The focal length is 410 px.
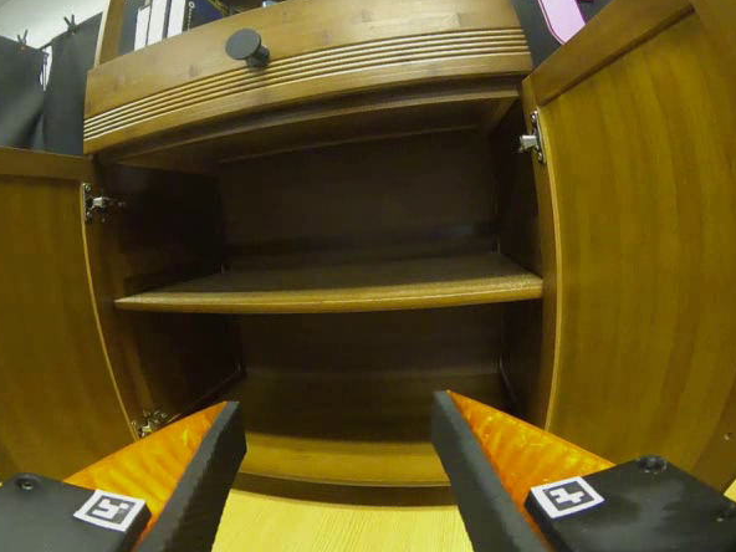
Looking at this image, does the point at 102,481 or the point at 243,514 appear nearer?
the point at 102,481

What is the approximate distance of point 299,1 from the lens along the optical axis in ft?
1.192

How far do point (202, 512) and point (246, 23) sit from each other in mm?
525

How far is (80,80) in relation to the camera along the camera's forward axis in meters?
0.898

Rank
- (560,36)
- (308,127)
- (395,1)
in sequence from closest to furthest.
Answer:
(395,1), (308,127), (560,36)

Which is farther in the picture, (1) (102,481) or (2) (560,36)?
(2) (560,36)

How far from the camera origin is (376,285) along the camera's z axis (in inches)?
20.25

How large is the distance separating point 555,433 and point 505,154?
42.3 cm

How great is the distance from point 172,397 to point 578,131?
2.419 feet

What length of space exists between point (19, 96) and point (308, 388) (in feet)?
4.431

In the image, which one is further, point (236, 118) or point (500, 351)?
point (500, 351)

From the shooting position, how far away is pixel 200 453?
0.108 meters

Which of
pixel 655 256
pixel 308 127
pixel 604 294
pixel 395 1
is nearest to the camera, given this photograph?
pixel 655 256

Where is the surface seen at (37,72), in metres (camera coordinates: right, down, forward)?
(-1.128, -0.767, 0.840)

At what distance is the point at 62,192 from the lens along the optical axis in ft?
1.339

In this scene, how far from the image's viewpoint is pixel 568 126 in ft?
0.910

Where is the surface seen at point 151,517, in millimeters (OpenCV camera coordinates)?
(-49, 70, 70)

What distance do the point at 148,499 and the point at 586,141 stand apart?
336 millimetres

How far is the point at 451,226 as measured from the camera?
29.92 inches

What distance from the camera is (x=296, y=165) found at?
0.782 metres

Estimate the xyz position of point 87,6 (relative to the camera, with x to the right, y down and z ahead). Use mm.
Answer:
(-1056, -1150, 895)

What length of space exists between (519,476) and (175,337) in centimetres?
68.4

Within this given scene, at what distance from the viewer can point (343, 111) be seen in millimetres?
394
